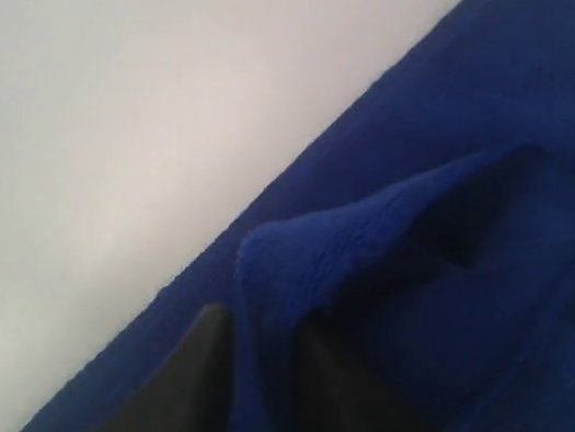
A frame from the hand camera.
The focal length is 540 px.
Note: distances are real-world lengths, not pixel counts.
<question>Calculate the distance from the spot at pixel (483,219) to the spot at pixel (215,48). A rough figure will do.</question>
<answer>110 mm</answer>
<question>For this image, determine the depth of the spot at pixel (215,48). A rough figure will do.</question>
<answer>197 mm</answer>
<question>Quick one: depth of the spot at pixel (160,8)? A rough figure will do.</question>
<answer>202 mm</answer>
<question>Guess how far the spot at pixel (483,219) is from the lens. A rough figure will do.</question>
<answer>169 mm</answer>
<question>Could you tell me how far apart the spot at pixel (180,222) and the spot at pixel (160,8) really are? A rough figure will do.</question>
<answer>83 mm</answer>
